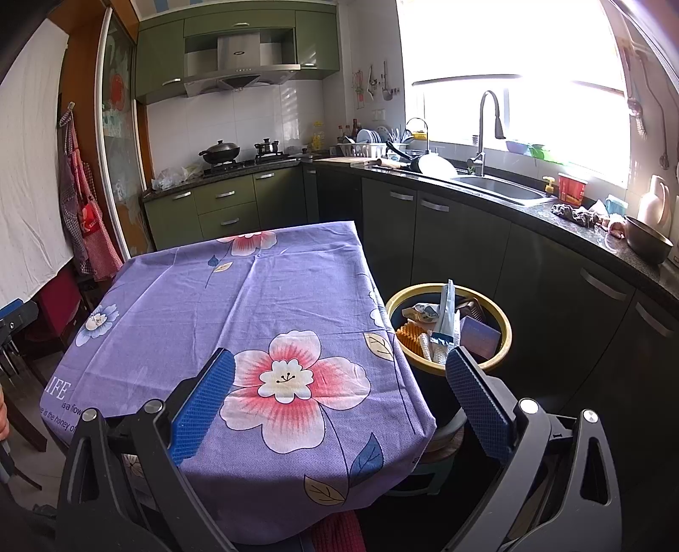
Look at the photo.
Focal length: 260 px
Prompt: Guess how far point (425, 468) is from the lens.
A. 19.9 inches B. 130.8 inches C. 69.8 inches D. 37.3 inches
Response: A

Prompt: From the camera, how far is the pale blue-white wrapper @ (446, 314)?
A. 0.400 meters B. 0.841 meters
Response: A

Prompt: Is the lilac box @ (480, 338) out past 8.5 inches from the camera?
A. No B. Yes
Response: B

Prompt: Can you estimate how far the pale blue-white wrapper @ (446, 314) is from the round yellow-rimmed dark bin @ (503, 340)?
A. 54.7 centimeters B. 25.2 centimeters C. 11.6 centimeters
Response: C

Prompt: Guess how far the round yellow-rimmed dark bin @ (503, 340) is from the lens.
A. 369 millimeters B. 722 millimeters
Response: A

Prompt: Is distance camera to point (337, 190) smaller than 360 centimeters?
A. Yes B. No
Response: A

